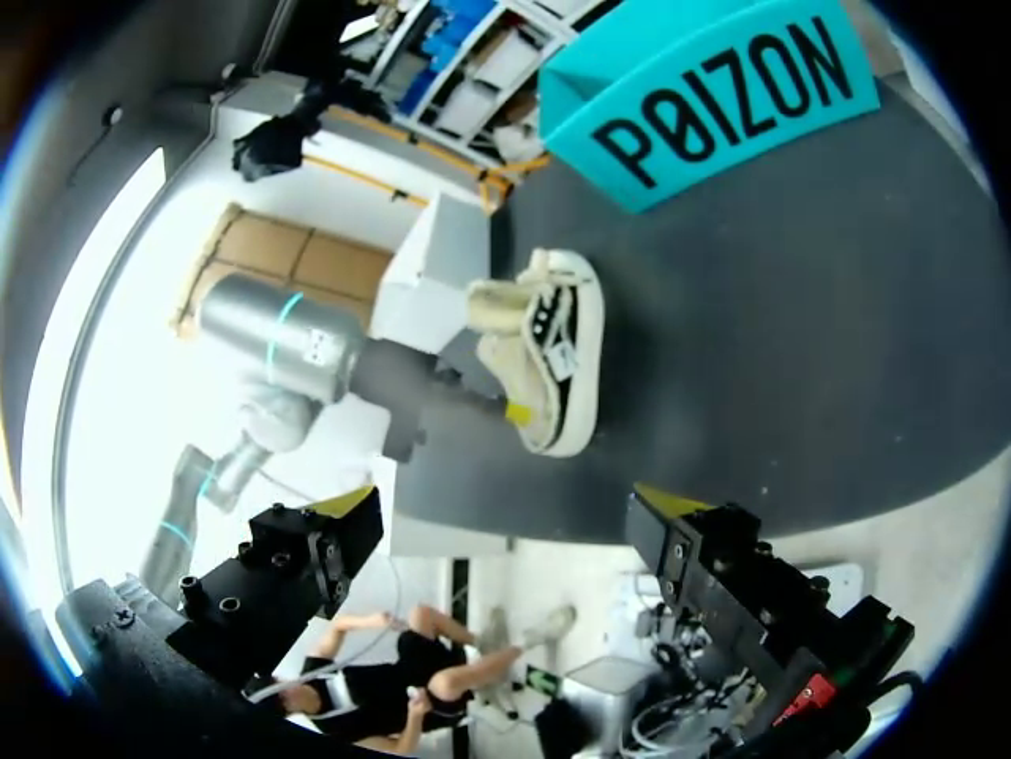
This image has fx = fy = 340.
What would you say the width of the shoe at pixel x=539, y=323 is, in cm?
13.6 cm
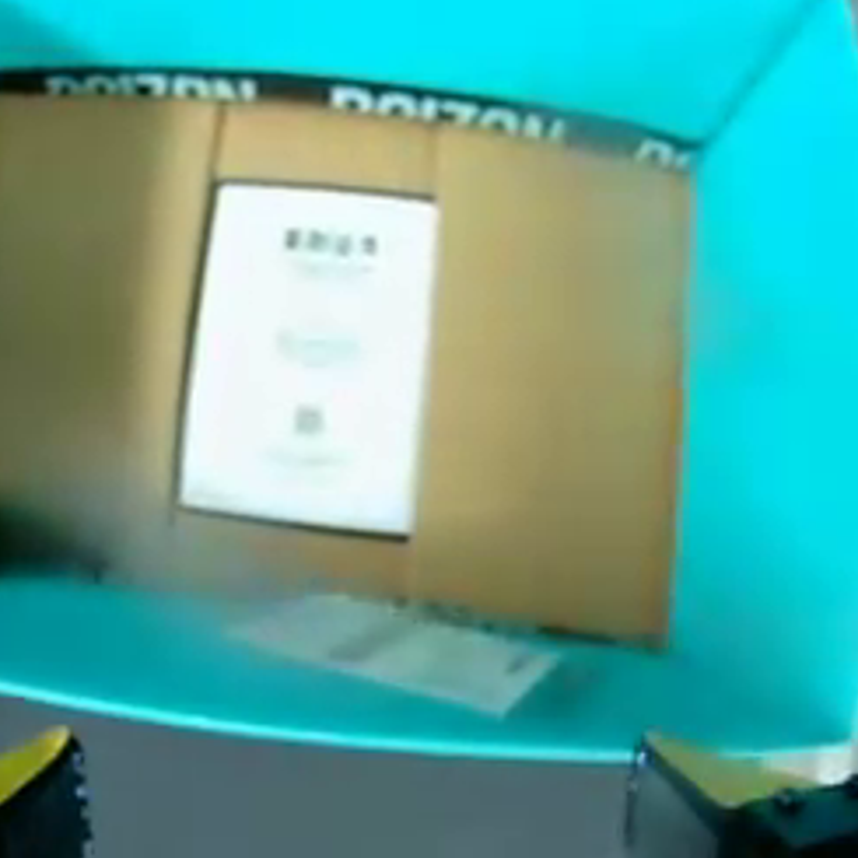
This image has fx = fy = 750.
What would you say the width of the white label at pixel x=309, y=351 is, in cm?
11.1 cm
